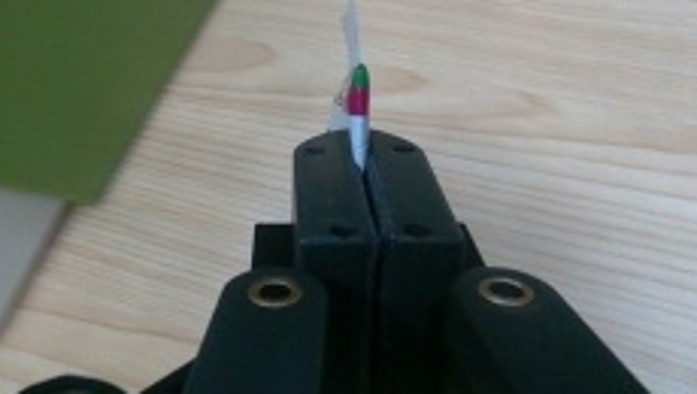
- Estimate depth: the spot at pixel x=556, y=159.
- Roughly 7in
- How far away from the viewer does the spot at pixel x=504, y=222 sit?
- Roughly 7in
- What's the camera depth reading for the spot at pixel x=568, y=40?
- Roughly 8in
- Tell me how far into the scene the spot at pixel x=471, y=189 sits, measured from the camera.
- Roughly 7in
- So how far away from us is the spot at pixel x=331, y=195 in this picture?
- Roughly 4in
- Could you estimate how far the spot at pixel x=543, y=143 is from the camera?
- Roughly 7in
